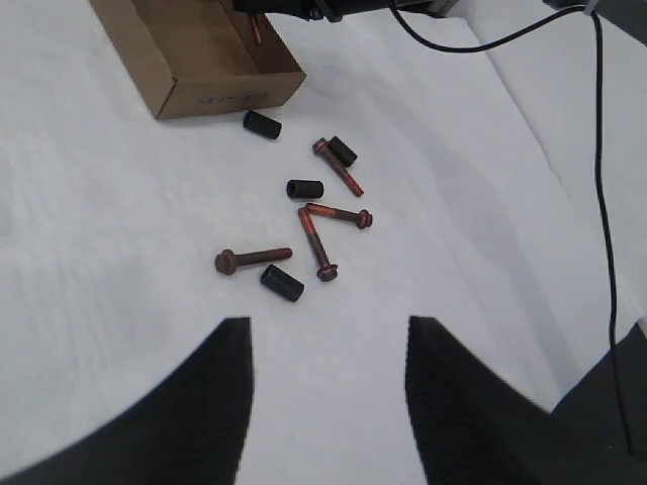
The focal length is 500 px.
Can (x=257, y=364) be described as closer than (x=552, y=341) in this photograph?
Yes

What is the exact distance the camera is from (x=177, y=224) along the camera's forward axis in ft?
1.271

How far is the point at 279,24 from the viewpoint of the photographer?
1.921ft

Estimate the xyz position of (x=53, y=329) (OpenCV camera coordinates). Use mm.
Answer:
(-165, 66, 306)

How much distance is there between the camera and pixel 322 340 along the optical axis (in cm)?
41.3

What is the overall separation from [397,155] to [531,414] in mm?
536

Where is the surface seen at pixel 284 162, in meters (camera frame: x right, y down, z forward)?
(-0.039, -0.057, 0.486)

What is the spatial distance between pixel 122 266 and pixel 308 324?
15.2cm

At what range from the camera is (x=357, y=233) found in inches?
19.49

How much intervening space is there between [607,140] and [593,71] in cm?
10.7

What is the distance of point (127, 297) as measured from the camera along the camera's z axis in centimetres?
34.1

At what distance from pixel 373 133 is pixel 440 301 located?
210 millimetres

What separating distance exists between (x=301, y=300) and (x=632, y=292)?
1.986 feet

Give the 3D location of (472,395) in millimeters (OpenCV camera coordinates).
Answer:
(24, 28, 81)

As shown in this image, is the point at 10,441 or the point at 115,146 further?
the point at 115,146

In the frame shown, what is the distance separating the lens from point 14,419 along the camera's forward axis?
0.275 m

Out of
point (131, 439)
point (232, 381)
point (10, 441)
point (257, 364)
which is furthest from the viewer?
point (257, 364)

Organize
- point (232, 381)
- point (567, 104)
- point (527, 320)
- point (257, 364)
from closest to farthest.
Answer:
1. point (232, 381)
2. point (257, 364)
3. point (527, 320)
4. point (567, 104)

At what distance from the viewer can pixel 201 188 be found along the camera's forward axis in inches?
16.39

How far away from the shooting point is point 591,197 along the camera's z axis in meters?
0.797

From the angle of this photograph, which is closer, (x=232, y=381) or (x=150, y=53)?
(x=232, y=381)

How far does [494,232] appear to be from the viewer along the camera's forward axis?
63.7cm

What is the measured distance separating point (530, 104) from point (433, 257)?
44.3 cm
